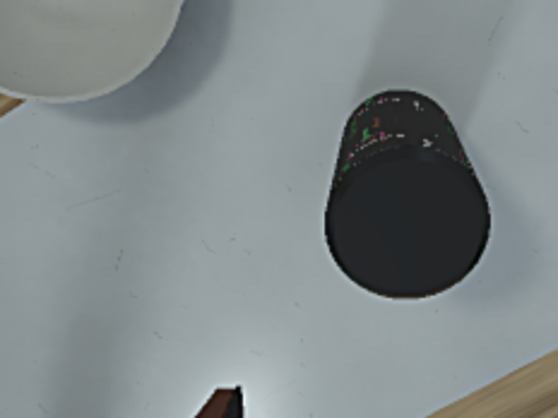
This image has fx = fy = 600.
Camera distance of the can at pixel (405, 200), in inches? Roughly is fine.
9

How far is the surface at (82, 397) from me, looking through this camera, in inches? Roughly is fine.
17

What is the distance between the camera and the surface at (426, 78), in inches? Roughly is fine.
13

